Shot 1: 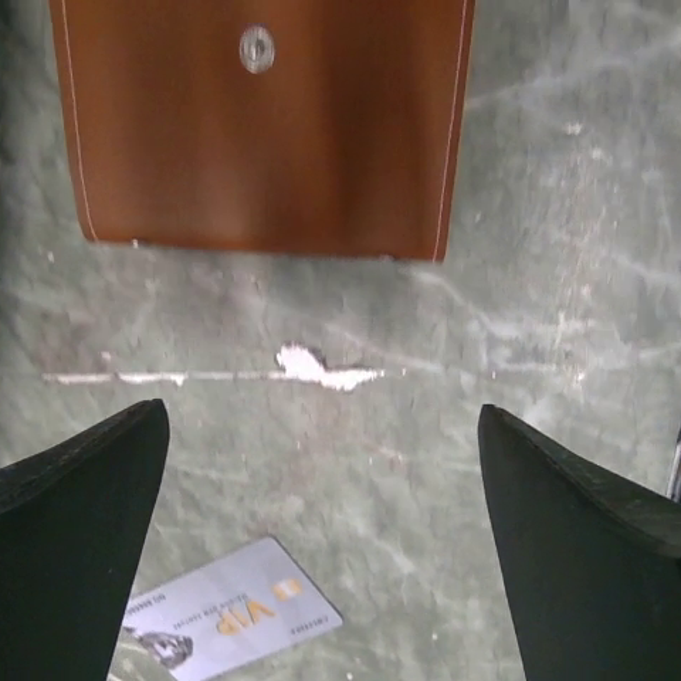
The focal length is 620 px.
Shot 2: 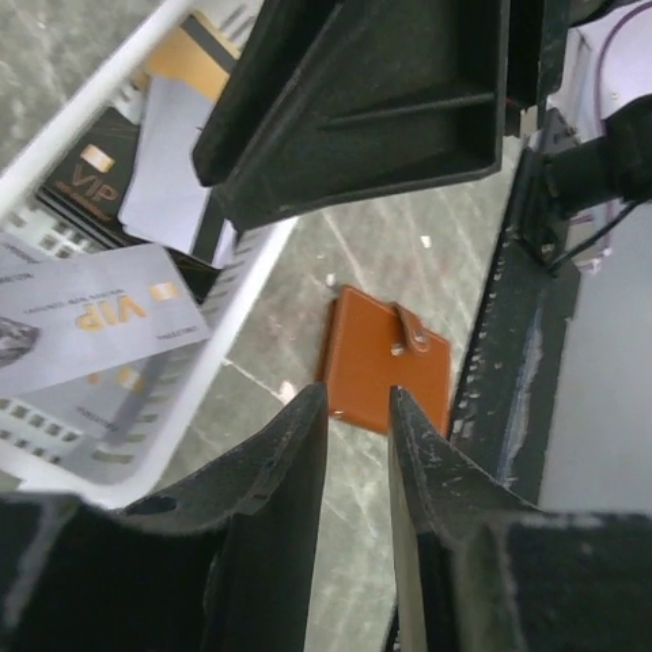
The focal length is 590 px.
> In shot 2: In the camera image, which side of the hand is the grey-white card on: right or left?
left
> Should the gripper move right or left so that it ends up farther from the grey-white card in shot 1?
right
